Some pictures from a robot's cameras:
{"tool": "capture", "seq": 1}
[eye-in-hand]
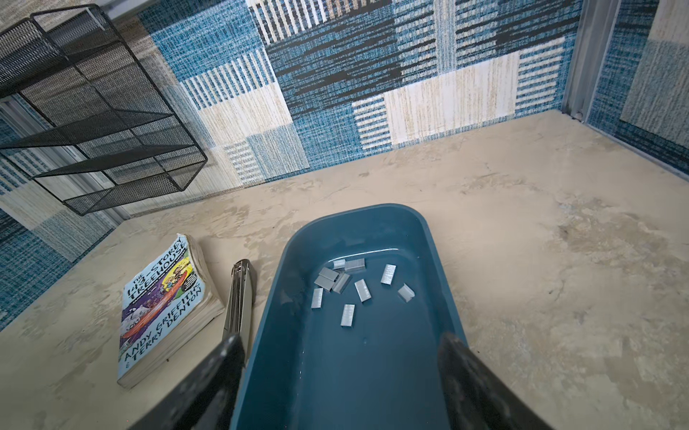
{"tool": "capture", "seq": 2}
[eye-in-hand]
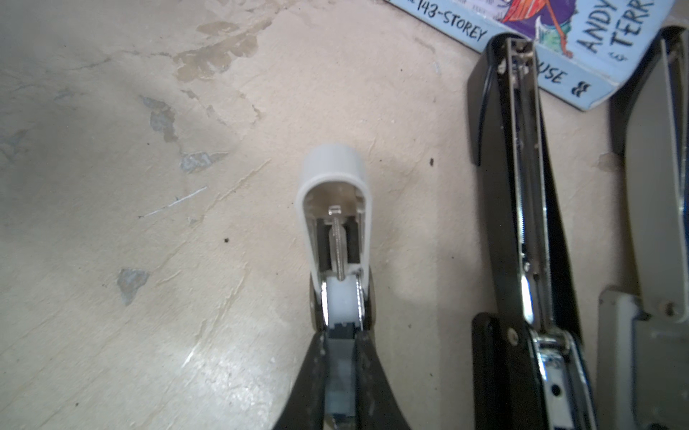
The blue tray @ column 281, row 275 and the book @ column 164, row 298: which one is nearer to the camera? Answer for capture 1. The blue tray
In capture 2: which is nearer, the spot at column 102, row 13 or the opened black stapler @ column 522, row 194 The opened black stapler @ column 522, row 194
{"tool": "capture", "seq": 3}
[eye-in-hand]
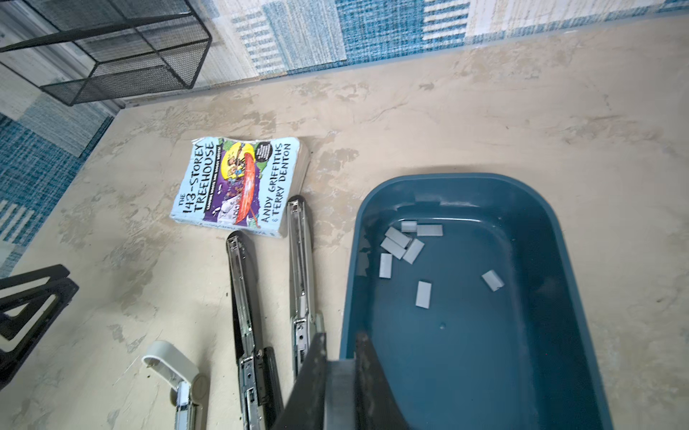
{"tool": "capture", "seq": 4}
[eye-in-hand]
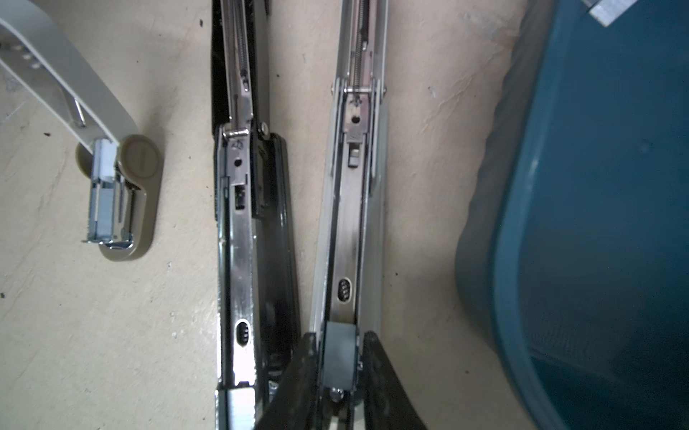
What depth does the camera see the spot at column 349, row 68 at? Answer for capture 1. Around 493 millimetres
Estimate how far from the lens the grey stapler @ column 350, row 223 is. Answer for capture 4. Around 104 millimetres
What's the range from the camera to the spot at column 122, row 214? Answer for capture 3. Around 433 millimetres
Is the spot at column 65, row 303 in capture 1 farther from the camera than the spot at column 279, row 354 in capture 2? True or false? True
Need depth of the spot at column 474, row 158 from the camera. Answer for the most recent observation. Around 129 millimetres
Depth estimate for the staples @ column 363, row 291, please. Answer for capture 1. Around 282 millimetres
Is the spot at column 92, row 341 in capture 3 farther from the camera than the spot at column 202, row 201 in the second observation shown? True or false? True
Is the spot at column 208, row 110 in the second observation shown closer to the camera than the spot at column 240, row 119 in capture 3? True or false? True
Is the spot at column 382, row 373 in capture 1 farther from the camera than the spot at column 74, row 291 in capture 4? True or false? True
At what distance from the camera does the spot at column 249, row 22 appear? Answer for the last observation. Around 124 millimetres
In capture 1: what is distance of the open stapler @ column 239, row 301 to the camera Around 306 millimetres
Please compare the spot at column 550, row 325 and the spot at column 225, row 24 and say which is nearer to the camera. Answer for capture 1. The spot at column 550, row 325
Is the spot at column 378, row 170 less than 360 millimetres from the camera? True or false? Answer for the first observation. False
